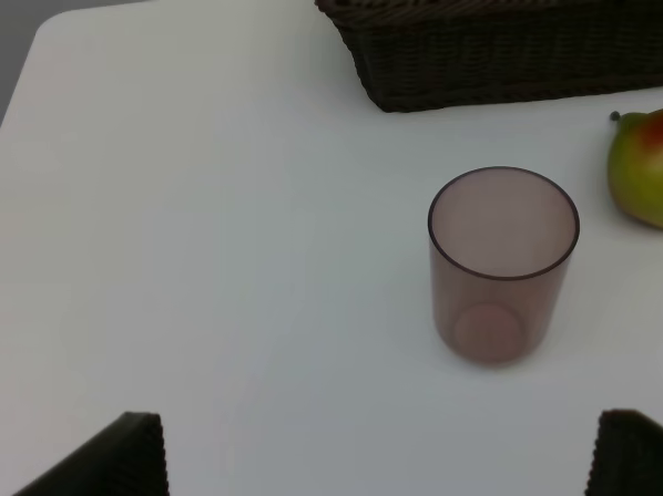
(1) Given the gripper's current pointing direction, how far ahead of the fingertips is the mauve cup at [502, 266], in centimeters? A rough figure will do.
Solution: Roughly 21 centimeters.
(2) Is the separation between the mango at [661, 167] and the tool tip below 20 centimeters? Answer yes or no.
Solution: no
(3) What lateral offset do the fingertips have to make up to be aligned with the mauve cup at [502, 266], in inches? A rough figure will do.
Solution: Looks like 3 inches right.
